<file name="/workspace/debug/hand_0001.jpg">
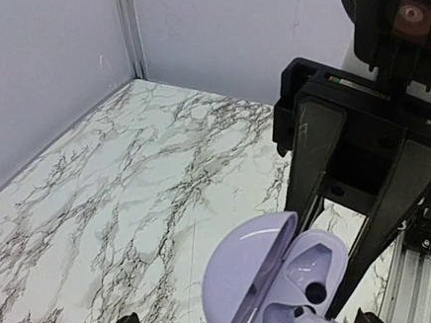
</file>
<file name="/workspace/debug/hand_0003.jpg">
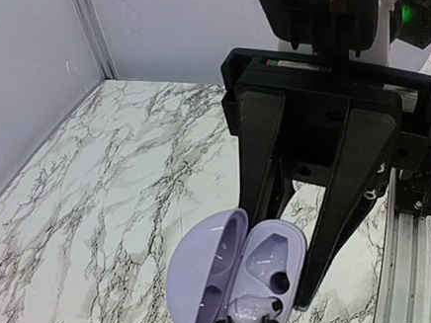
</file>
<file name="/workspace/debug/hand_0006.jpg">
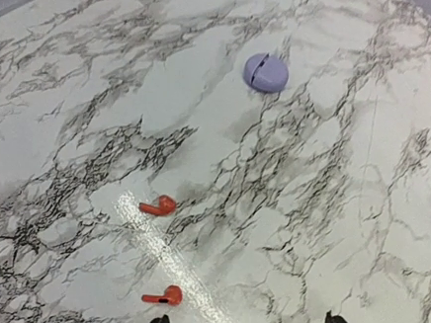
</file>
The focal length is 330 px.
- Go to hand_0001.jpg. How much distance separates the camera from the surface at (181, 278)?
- 43.2 centimeters.
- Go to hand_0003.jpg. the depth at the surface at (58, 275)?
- 45.2 centimeters.
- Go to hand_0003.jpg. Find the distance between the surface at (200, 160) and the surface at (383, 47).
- 45.7 centimeters.
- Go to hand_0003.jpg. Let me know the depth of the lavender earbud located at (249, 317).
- 9.4 centimeters.
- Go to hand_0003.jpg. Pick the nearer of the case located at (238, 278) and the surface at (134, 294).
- The case located at (238, 278).
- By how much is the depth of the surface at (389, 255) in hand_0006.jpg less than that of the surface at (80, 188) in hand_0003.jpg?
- 28.0 centimeters.
